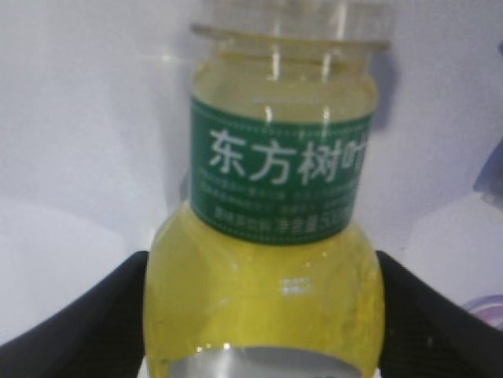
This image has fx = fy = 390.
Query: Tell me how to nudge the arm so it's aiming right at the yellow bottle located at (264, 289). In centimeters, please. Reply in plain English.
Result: Adjust 0.0 cm to the right and 2.5 cm up.
